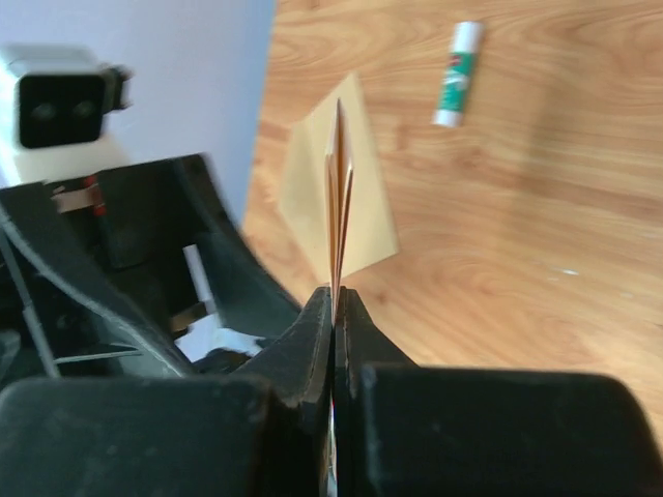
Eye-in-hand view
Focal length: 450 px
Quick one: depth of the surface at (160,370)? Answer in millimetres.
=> 173 mm, roughly.
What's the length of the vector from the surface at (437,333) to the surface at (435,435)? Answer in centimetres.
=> roughly 39.5 cm
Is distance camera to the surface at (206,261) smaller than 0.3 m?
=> Yes.
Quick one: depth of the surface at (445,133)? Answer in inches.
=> Estimated at 15.8 in.
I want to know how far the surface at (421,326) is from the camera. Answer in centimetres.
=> Looks like 42.6 cm.
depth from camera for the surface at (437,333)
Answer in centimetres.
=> 41.1 cm.
